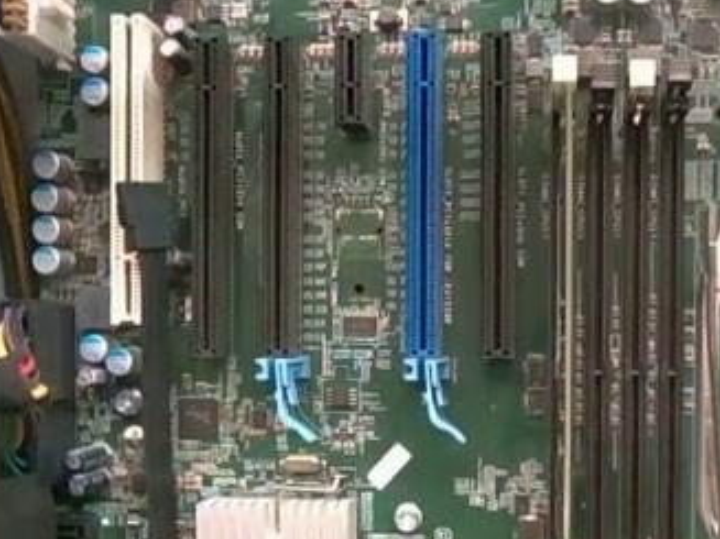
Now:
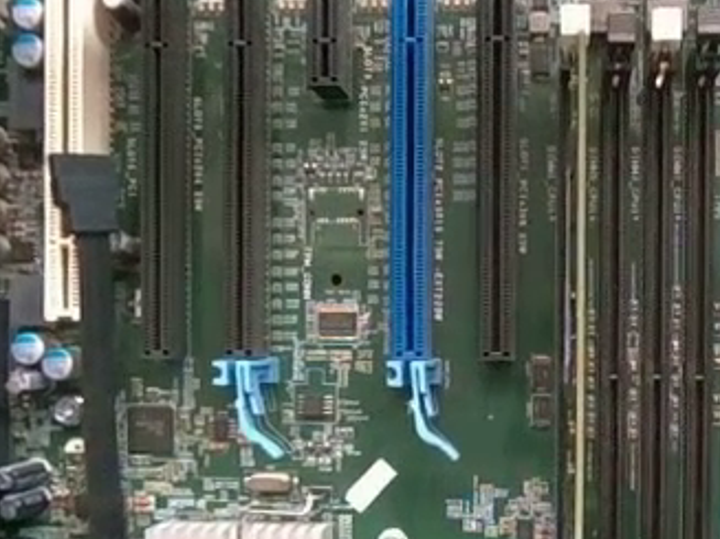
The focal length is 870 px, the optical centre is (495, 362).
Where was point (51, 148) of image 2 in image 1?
[117, 177]
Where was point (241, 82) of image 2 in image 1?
[278, 120]
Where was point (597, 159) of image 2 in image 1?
[584, 185]
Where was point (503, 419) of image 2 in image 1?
[503, 408]
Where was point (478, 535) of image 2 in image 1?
[482, 509]
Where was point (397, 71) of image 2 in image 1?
[412, 110]
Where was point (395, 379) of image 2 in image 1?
[411, 374]
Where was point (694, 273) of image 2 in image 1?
[667, 284]
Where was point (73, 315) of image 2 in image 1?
[135, 320]
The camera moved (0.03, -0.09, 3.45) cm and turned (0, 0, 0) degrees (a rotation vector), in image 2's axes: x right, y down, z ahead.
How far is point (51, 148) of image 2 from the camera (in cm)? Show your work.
Match in image 1: (117, 177)
Lens distortion: small
Corrected for the turn = (117, 177) rotated by (0, 0, 0) degrees = (117, 177)
Shift in x = 117 − 51 = 66 px
Pixels from centre = 117 − 495 = -378 px
Depth = (focal length × move right − pixels from centre × move ahead) ÷ shift = (870 × 0.03 − (-378) × 3.45) ÷ 66 = (26.1 − (-1304.1)) ÷ 66 = 1330.2 ÷ 66 = 20.2 cm
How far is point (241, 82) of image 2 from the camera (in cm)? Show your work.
Match in image 1: (278, 120)
Lens distortion: small
Corrected for the turn = (278, 120) rotated by (0, 0, 0) degrees = (278, 120)
Shift in y = 120 − 82 = 38 px
Pixels from centre = 120 − 362 = -242 px
Depth = (focal length × move down − pixels from centre × move ahead) ÷ shift = (870 × (-0.09) − (-242) × 3.45) ÷ 38 = (-78.3 − (-834.9)) ÷ 38 = 756.6 ÷ 38 = 19.9 cm
